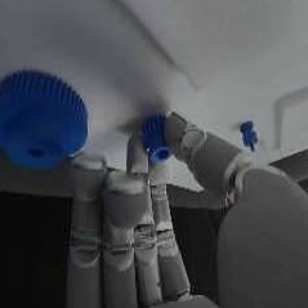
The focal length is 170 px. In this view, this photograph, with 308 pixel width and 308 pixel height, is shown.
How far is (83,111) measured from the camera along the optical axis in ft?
0.320

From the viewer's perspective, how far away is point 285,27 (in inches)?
2.44

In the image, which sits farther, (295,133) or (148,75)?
(295,133)

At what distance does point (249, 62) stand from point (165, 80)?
48 millimetres

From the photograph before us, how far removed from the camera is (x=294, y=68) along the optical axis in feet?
0.280

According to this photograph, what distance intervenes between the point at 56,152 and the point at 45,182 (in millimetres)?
127

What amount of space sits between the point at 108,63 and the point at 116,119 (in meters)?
0.040

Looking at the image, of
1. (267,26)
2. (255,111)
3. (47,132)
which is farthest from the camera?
(255,111)

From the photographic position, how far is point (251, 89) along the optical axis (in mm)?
106

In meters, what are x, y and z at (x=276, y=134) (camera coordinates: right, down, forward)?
(0.134, -0.023, 0.164)

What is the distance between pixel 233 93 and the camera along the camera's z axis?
4.30 inches

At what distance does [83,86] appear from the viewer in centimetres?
9.2

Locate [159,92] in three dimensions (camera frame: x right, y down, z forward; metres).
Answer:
(0.002, -0.030, 0.105)

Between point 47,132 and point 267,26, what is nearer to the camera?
point 267,26

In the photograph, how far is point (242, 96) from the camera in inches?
4.40

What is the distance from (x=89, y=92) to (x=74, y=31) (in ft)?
0.107

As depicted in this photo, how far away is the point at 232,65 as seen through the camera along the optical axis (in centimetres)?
8.8
